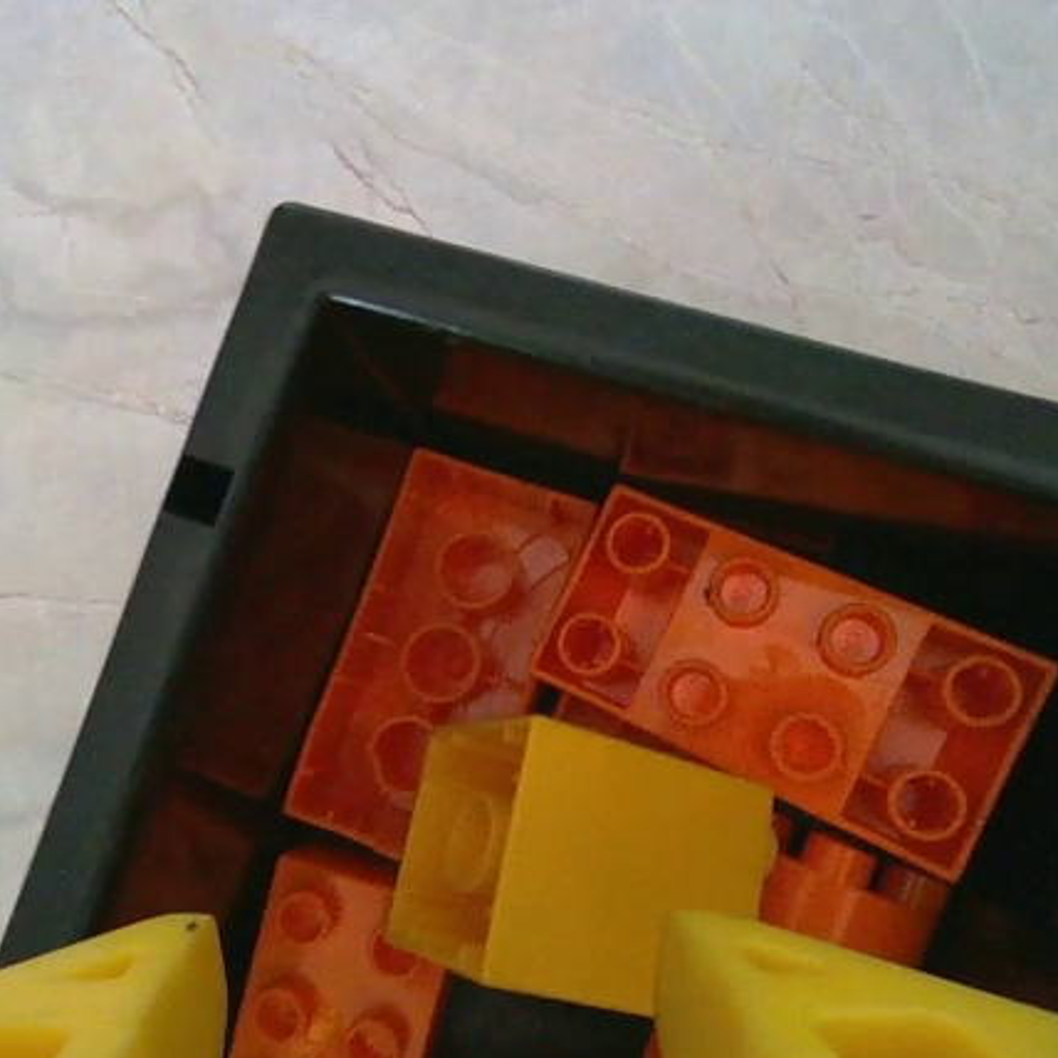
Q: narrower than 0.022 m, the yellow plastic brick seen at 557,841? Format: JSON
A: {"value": false}
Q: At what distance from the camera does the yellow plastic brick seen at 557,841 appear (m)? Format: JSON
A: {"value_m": 0.120}
